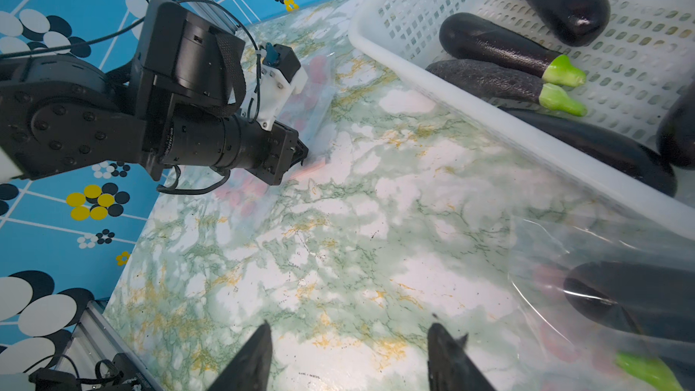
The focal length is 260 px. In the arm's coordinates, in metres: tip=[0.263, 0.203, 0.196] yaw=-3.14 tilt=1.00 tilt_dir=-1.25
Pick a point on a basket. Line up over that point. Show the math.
Basket: at (637, 64)
Spot straight below the gripper: (429, 333)
Gap right in the image ≈ 0.222 m
Gap up in the image ≈ 0.214 m
Image right, in the arm's axes = (cos(yaw), sin(yaw)) = (cos(-3.14), sin(-3.14)) = (-1.000, -0.002)
Image up, in the arm's axes = (-sin(yaw), cos(yaw)) = (0.002, -1.000)
Move = gap right * image right + gap up * image up = 0.222 * (-1.000, -0.002) + 0.214 * (0.002, -1.000) = (-0.222, -0.214) m
New position = tip + move = (0.263, 0.203) + (-0.222, -0.214) = (0.041, -0.011) m
Length of the move = sqrt((-0.222)^2 + (-0.214)^2) = 0.308 m
Lined up before moving (within 0.02 m)? 0.308 >= 0.02, so no
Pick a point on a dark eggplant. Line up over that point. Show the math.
Dark eggplant: at (571, 5)
Spot straight below the gripper: (429, 333)
Gap right in the image ≈ 0.178 m
Gap up in the image ≈ 0.266 m
Image right, in the arm's axes = (cos(yaw), sin(yaw)) = (cos(-3.14), sin(-3.14)) = (-1.000, -0.002)
Image up, in the arm's axes = (-sin(yaw), cos(yaw)) = (0.002, -1.000)
Move = gap right * image right + gap up * image up = 0.178 * (-1.000, -0.002) + 0.266 * (0.002, -1.000) = (-0.177, -0.266) m
New position = tip + move = (0.263, 0.203) + (-0.177, -0.266) = (0.086, -0.063) m
Length of the move = sqrt((-0.177)^2 + (-0.266)^2) = 0.320 m
Lined up before moving (within 0.02 m)? 0.320 >= 0.02, so no
